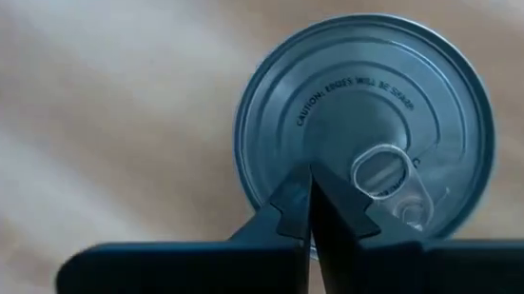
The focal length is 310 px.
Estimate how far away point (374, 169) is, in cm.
12.1
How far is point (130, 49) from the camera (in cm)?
12.8
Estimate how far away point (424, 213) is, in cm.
12.1
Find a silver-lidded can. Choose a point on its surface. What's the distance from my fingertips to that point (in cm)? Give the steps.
Where the fingertips would meet: pixel (313, 176), depth: about 10.9 cm
Silver-lidded can: pixel (365, 100), depth: about 11.9 cm
Forward = object depth - fingertip depth = 11.9 - 10.9 = 1.0 cm
Right of the fingertips: about 2.1 cm
Down from the fingertips: about -2.8 cm
Distance = sqrt(forward^2 + right^2 + down^2) = sqrt(1.0^2 + 2.1^2 + (-2.8)^2) = 3.6 cm
